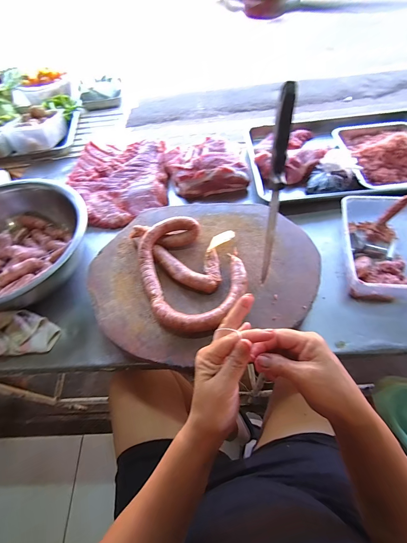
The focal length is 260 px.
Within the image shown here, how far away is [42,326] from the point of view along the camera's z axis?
22.50 inches

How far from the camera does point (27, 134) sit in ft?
2.888

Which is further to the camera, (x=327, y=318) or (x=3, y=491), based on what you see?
(x=3, y=491)

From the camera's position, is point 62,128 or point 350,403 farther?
point 62,128

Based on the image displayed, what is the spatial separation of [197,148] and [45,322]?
65.0 cm

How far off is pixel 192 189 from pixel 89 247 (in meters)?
0.336

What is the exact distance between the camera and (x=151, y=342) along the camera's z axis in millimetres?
461

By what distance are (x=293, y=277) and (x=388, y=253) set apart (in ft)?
0.904

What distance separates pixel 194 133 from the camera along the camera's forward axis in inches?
89.28

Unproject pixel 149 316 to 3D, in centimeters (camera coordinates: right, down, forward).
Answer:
(-9.9, 8.3, 48.9)

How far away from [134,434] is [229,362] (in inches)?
13.85

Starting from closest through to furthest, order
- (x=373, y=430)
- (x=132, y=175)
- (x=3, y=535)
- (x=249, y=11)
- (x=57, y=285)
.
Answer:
1. (x=373, y=430)
2. (x=249, y=11)
3. (x=57, y=285)
4. (x=132, y=175)
5. (x=3, y=535)

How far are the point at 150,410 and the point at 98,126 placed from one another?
1051 millimetres

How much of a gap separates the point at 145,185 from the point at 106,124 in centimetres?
50.0

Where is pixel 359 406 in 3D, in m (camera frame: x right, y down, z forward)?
(0.163, 0.141, 0.277)

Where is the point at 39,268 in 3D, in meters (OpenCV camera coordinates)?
(-0.372, -0.006, 0.601)

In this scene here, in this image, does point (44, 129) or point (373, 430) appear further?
point (44, 129)

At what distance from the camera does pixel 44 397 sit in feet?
2.933

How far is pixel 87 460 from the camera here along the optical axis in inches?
39.33

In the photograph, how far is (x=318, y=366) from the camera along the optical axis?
11.29 inches

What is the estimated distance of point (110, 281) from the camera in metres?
0.538

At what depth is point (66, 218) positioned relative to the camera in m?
0.718

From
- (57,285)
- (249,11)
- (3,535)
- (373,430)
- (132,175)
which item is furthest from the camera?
(3,535)
